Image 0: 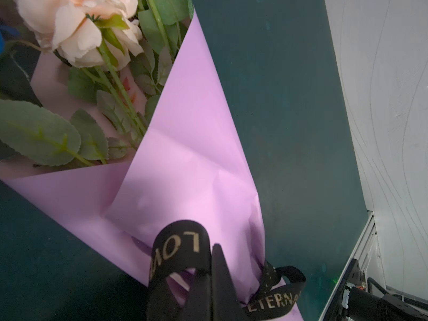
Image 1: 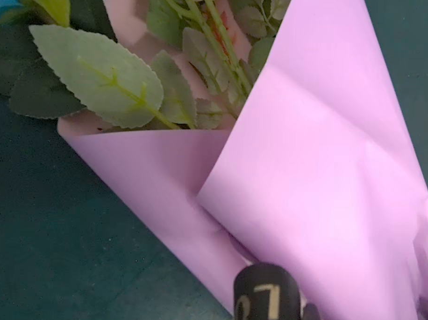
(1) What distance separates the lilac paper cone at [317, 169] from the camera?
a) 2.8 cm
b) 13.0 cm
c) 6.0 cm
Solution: b) 13.0 cm
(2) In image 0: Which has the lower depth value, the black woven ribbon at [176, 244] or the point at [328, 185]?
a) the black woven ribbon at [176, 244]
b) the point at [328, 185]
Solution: a) the black woven ribbon at [176, 244]
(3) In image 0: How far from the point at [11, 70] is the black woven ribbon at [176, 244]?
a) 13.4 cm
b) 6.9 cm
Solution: a) 13.4 cm
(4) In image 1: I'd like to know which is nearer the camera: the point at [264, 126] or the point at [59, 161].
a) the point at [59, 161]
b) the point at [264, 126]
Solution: b) the point at [264, 126]
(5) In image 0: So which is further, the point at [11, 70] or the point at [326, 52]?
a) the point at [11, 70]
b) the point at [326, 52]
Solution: b) the point at [326, 52]
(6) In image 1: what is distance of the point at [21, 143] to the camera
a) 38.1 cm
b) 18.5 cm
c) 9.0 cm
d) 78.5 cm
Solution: b) 18.5 cm
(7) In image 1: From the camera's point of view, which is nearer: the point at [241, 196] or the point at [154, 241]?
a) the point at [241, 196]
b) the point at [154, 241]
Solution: a) the point at [241, 196]
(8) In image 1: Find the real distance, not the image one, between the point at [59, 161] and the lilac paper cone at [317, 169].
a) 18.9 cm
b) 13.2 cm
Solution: b) 13.2 cm
